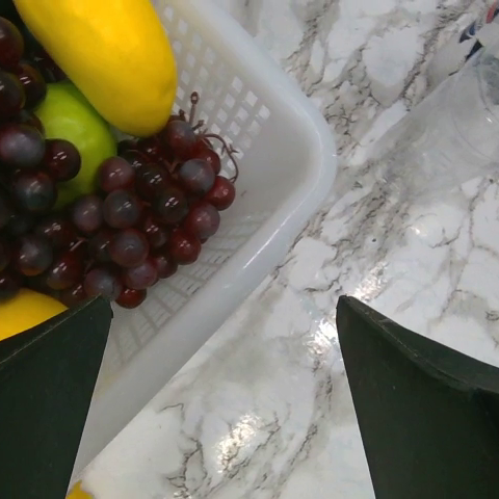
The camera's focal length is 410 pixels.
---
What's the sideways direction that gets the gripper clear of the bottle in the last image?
left
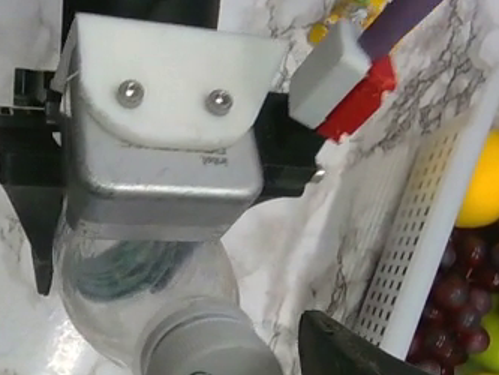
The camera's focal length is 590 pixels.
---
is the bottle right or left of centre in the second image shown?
left
